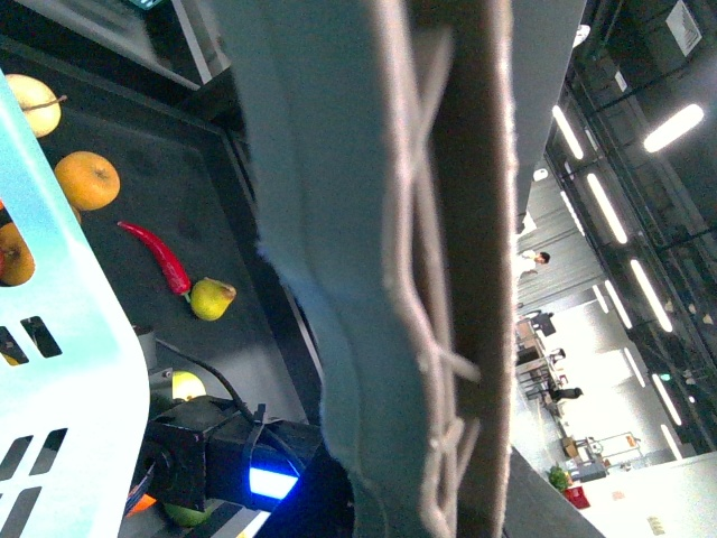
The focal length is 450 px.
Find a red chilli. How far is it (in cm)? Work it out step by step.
Position in the image: (163, 257)
Opposite edges: (132, 223), (188, 292)
Apparent size = √((188 - 132)² + (292 - 223)²) = 89 px
Real size ≈ 13.3 cm
Depth = focal length × real size / apparent size = 450 × 13.3 / 89 = 67.2 cm
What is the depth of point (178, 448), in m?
0.337
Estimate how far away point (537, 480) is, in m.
0.067
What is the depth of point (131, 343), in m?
0.207
